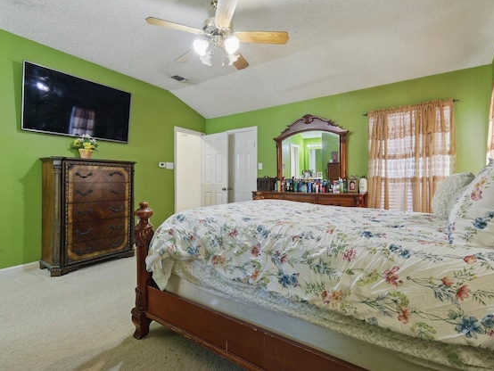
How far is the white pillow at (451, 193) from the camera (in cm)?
162.4
